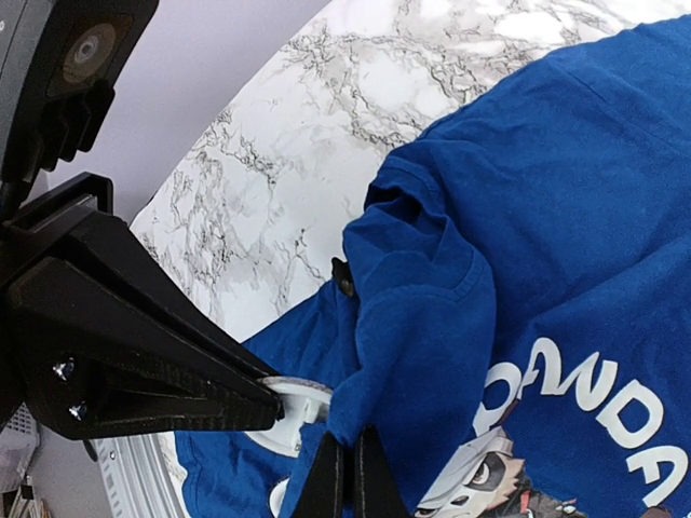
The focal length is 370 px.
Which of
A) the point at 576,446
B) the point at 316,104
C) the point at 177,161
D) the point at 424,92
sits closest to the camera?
the point at 576,446

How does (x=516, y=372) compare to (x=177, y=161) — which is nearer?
(x=516, y=372)

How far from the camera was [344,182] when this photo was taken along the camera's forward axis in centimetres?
26.0

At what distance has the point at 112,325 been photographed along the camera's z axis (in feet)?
0.263

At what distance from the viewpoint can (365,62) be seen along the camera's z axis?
30.0 cm

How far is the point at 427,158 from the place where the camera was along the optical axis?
0.683 ft

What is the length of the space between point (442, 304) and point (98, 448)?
42.4 cm

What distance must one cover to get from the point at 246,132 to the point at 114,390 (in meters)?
0.310

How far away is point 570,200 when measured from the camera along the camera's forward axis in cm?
16.5

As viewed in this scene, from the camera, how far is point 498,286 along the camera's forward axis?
0.564ft

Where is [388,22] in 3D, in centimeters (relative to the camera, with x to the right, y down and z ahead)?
(4.9, -22.3, 30.5)

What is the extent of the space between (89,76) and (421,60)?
0.261 metres

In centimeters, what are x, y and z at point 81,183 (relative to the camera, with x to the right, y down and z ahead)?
(-9.6, -2.7, 11.5)

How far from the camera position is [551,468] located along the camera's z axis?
0.129 metres

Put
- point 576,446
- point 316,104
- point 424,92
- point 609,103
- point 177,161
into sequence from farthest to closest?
point 177,161 → point 316,104 → point 424,92 → point 609,103 → point 576,446

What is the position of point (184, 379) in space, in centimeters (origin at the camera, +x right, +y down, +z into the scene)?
(-4.0, 3.2, 8.9)

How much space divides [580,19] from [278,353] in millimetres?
323

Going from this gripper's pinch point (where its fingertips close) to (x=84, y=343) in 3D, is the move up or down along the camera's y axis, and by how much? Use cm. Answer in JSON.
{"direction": "up", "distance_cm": 3.0}

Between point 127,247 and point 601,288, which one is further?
point 601,288

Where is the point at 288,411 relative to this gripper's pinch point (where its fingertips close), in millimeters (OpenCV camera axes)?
(-16, -5, 11)

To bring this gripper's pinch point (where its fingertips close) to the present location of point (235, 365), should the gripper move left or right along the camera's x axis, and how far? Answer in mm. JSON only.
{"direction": "left", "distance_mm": 30}

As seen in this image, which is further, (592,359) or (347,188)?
(347,188)

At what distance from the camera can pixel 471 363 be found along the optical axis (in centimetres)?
11.0

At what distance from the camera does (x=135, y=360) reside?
0.083 metres

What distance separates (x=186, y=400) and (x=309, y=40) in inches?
15.34

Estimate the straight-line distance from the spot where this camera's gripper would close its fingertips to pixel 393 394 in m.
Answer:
0.020

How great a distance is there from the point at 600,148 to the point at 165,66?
0.464 metres
